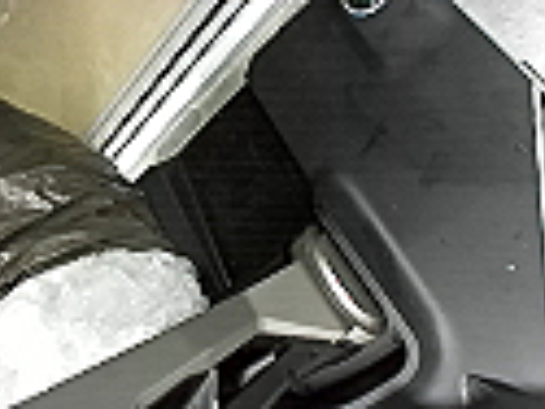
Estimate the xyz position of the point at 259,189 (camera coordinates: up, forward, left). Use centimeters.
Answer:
(1.9, 49.6, 1.6)

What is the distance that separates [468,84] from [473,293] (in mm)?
201

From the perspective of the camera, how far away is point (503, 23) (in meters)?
0.579

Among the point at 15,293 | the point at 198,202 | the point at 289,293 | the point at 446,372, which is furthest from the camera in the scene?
the point at 198,202

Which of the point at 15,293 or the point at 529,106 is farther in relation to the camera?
the point at 529,106

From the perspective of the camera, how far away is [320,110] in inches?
17.57

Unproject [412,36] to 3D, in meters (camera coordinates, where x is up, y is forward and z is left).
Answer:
(0.172, 0.398, -0.143)

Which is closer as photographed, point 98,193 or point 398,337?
point 98,193

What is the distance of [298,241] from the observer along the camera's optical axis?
37.9 centimetres

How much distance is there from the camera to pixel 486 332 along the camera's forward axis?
362 mm

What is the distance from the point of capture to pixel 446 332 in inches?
14.79

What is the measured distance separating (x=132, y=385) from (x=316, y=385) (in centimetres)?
28.1

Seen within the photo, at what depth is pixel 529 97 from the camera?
34.5 cm

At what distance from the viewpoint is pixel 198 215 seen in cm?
55.7

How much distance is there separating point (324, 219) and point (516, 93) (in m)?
0.210

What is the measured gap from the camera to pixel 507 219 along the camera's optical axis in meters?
0.355

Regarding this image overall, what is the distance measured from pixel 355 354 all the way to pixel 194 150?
345 millimetres

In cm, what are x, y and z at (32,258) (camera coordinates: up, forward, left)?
(-3.7, 27.5, 16.3)

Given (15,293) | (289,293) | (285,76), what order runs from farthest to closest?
(285,76) > (289,293) > (15,293)

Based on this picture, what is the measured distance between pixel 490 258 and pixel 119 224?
13.14 inches

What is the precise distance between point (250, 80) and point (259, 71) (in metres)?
0.015

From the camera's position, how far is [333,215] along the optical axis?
1.412 ft

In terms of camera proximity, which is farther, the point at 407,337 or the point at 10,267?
the point at 407,337
